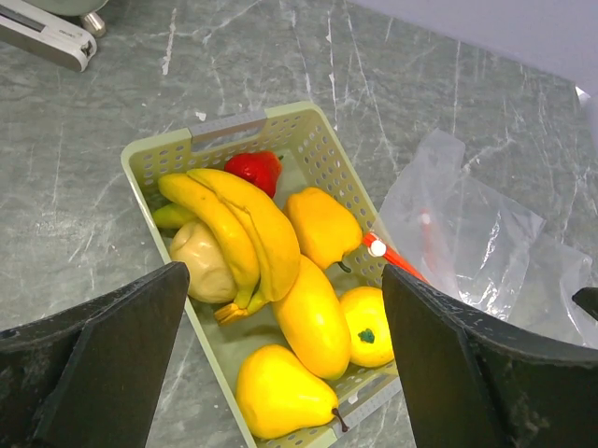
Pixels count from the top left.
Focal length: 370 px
> Tell me the width of the food near 310,316 in the real world.
[a] 3cm [b] 1cm [c] 5cm
[c]
> The food near 310,316 — depth?
[a] 15cm [b] 31cm
[b]
> What would a ruler say the food near 310,316 is, lengthwise?
[a] 4cm [b] 9cm
[b]
